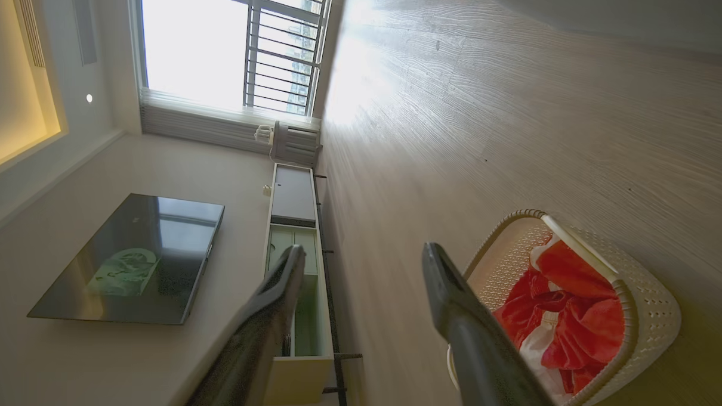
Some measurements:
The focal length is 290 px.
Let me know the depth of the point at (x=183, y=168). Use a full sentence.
In this image, the depth of the point at (x=183, y=168) is roughly 309 centimeters.
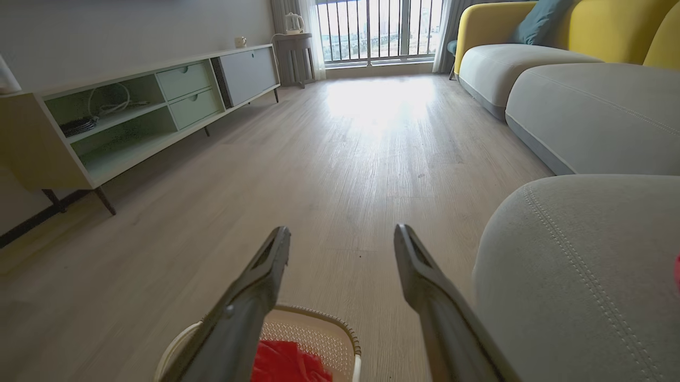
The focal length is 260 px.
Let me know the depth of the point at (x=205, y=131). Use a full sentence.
In this image, the depth of the point at (x=205, y=131) is roughly 203 centimeters.
